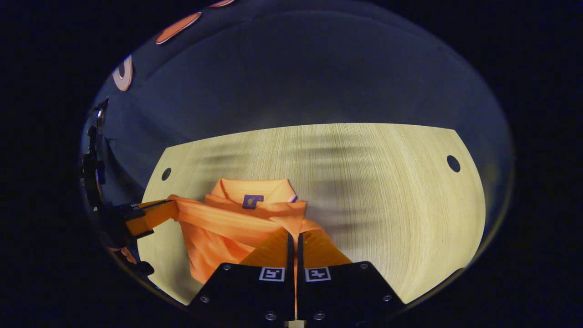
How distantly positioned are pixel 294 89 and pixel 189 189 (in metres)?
0.364

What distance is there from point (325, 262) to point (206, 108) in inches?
15.54

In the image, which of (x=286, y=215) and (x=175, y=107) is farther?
(x=175, y=107)

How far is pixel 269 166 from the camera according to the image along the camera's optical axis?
0.302 meters

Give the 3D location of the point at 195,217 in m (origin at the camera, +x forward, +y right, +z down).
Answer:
(0.178, -0.150, 0.088)

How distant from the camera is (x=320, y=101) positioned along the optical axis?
0.890 feet

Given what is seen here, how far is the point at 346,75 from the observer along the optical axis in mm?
196

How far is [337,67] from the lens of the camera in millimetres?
183

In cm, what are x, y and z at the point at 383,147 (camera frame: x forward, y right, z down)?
(27.4, 20.1, -5.0)

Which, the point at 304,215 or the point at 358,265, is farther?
the point at 304,215

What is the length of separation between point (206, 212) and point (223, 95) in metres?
0.265

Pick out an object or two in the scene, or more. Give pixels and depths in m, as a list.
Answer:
- table (387, 192): 0.219 m
- shirt (227, 228): 0.165 m

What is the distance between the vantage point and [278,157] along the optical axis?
312 millimetres

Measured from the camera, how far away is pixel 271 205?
0.800ft

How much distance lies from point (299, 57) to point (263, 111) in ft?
0.550

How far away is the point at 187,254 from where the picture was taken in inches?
7.86

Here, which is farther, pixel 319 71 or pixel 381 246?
pixel 319 71

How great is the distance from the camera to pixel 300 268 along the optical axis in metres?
0.074
